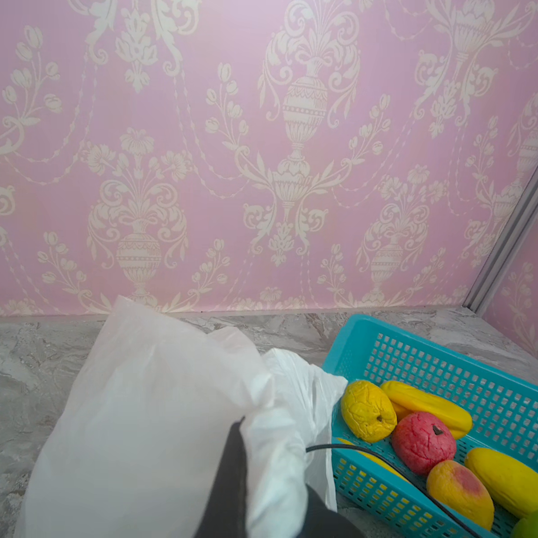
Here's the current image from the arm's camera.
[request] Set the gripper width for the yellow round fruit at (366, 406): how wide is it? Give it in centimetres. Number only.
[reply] 6.8
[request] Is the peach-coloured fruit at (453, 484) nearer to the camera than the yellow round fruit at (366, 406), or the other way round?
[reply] peach-coloured fruit
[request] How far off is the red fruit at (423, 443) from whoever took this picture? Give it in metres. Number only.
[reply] 0.400
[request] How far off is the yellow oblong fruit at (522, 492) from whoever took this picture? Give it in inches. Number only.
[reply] 14.6
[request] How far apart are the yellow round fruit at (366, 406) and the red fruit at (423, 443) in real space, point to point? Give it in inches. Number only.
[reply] 3.1
